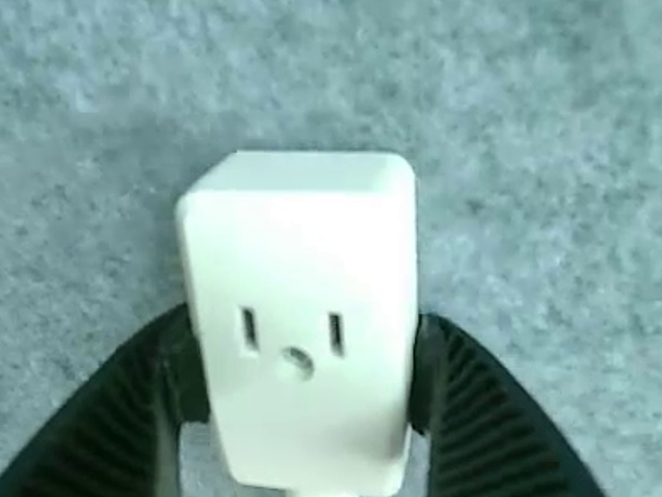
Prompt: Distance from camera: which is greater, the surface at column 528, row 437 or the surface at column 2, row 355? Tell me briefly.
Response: The surface at column 2, row 355, I'd say.

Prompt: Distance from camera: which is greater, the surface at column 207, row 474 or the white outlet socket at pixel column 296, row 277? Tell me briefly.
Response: The surface at column 207, row 474, I'd say.

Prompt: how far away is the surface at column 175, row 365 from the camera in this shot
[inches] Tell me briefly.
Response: That's 4.2 inches.

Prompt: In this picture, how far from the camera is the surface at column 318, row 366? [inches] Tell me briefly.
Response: I'd say 4.2 inches.

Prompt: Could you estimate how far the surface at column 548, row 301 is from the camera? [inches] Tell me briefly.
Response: About 4.6 inches from the camera.

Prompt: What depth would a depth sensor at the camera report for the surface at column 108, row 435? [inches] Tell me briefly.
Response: Its depth is about 3.8 inches.

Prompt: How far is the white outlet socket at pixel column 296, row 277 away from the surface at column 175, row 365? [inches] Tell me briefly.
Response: Approximately 0.9 inches.

